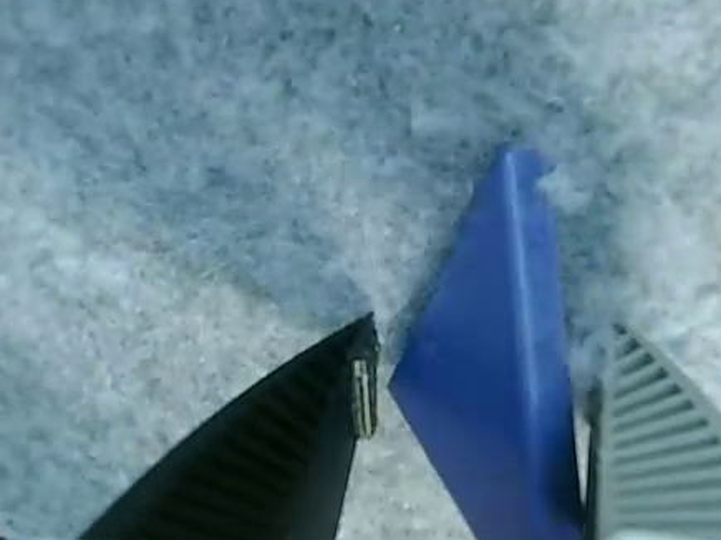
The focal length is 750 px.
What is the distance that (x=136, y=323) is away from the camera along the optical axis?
0.412 ft

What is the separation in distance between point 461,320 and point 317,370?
0.074 ft

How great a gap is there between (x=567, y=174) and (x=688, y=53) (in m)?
0.022

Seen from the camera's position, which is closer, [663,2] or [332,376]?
[663,2]

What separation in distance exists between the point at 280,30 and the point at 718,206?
6.5 centimetres

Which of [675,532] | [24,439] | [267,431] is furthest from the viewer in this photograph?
[24,439]

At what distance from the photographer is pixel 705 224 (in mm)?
104

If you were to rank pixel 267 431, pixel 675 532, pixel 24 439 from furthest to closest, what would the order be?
pixel 24 439 → pixel 267 431 → pixel 675 532

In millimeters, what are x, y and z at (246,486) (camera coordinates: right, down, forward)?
(-14, 27, 95)

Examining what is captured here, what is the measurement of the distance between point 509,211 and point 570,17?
2.6 centimetres

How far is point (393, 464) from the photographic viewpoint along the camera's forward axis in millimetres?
135

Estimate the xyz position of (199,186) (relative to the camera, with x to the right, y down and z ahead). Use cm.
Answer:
(-2.4, -1.2, 11.1)

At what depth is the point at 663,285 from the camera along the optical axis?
4.33 inches

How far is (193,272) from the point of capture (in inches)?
4.68

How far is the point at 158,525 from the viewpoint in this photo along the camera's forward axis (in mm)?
86

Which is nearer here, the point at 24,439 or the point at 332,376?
the point at 332,376

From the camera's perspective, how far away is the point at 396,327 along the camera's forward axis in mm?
119

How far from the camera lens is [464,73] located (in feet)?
0.319

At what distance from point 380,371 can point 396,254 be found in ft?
0.074

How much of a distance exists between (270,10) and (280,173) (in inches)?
0.90

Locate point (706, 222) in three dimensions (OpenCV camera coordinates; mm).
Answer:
(49, -7, 104)

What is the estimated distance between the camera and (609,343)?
11.1 centimetres
